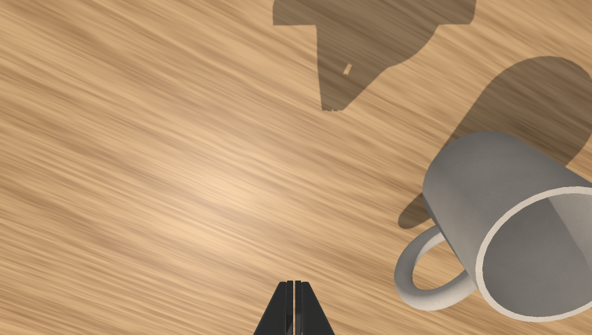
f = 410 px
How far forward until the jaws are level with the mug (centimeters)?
7.0
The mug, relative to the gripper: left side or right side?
right
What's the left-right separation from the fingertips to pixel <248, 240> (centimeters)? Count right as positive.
-2.9
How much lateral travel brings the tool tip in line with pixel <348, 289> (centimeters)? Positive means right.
3.6
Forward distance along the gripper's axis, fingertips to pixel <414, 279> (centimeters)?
9.9
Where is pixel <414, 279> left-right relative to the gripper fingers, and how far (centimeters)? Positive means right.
8.0
